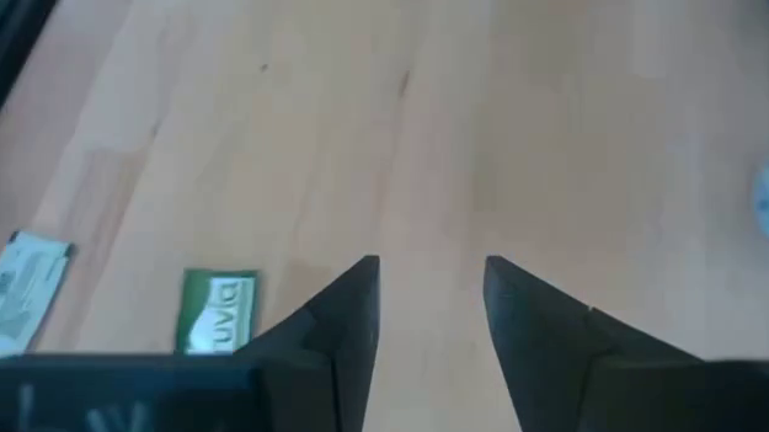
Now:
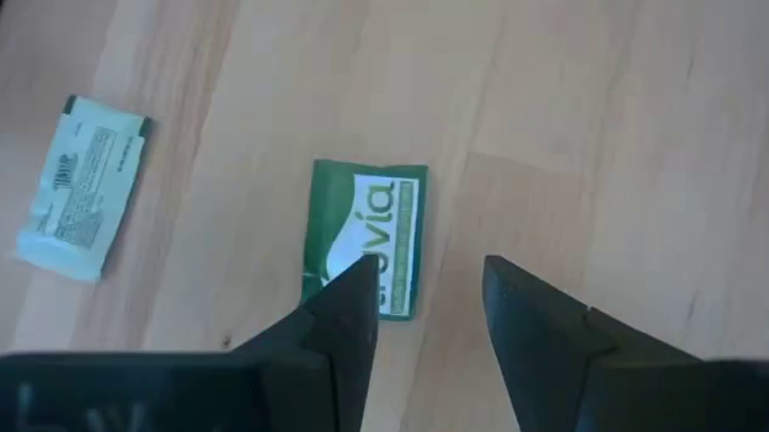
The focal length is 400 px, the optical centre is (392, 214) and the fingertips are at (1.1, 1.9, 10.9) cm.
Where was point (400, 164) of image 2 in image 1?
[243, 268]
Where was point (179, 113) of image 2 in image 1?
[95, 239]
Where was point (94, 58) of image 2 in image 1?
[37, 198]
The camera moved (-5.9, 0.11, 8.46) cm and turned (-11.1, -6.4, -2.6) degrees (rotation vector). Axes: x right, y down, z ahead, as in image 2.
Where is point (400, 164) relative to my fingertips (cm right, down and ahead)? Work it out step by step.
Same point in image 1: (243, 268)
Lens distortion: small
Without the rotation = (243, 268) rotated by (11.1, 6.4, 2.6) degrees = (292, 184)
Shift in x = 292 - 400 = -108 px
Pixels from centre = 292 - 392 = -100 px
Depth = (focal length × move right - pixels from centre × move ahead) / shift = (400 × (-5.9) - (-100) × 8.46) / (-108) = (-2360 - (-846)) / (-108) = -1514 / (-108) = 14.0 cm
Right of the camera = (x - centre x) × depth / focal length = (400 - 392) × 14.0 / 400 = 0.3 cm
Down from the camera = (y - centre y) × depth / focal length = (164 - 214) × 14.0 / 400 = -1.8 cm
From the fingertips = (right, down, depth) - fingertips = (0.3, -1.8, 14.0) - (1.1, 1.9, 10.9) = (-0.8, -3.7, 3.1) cm
If I closed now, would that point be between the fingertips? no
